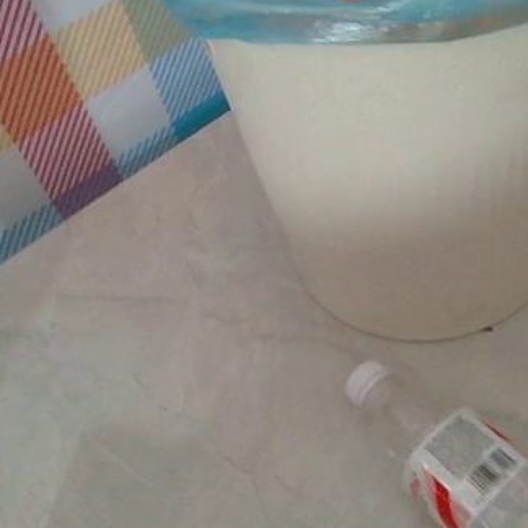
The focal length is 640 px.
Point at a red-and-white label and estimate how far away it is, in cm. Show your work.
Position in the image: (462, 463)
Edges: (427, 507), (494, 430)
Span in pixels = sqrt((494 - 427)^2 + (507 - 430)^2) = 102 px
True span ≈ 5.9 cm
Distance = focal length * true span / span in pixels = 640 * 5.9 / 102 = 37.0 cm
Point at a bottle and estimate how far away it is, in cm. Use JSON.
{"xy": [520, 523], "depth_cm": 34.2}
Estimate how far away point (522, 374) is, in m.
0.46
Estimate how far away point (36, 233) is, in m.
0.76
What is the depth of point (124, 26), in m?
0.71
